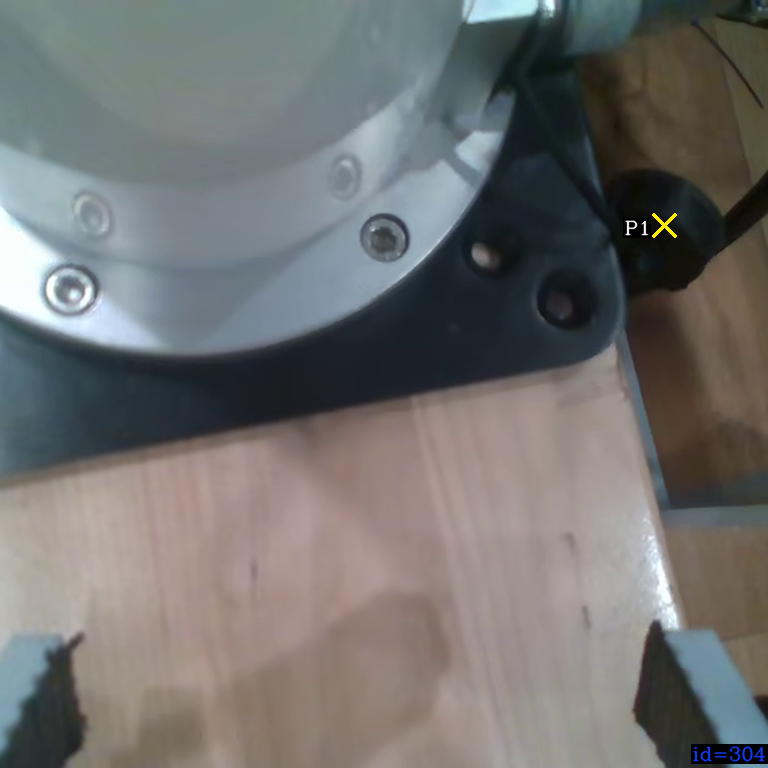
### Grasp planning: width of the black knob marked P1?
2.0 centimetres.

